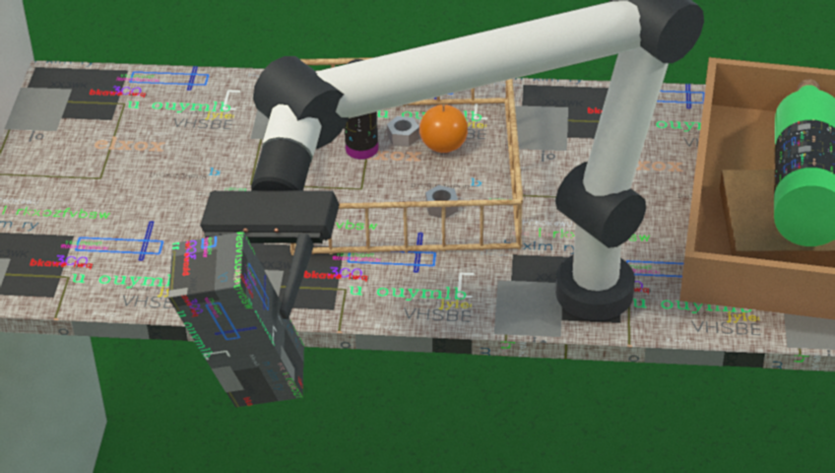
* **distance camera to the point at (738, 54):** 3.9 m
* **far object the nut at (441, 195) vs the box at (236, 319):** The nut
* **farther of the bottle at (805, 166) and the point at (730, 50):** The point at (730, 50)
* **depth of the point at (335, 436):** 3.1 m
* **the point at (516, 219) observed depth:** 2.3 m
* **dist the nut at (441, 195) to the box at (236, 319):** 0.7 m
